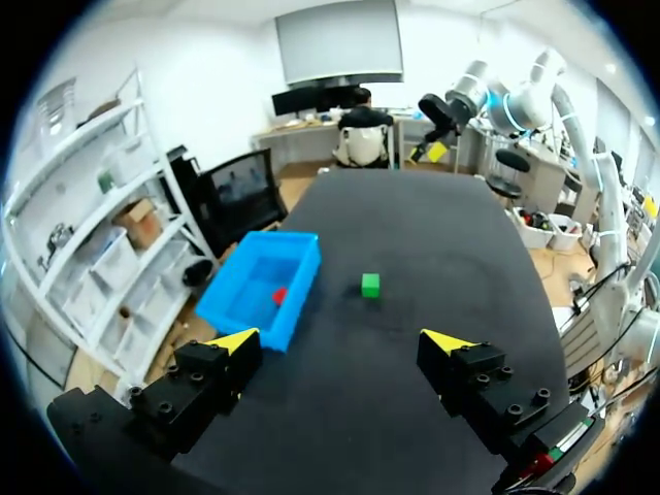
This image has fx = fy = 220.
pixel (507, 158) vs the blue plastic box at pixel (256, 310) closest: blue plastic box at pixel (256, 310)
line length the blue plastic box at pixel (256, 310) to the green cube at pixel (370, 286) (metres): 0.221
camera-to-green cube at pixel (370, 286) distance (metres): 0.373
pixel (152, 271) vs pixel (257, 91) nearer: pixel (152, 271)
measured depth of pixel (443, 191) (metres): 0.672
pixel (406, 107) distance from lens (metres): 2.397
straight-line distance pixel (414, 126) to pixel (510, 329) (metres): 3.005
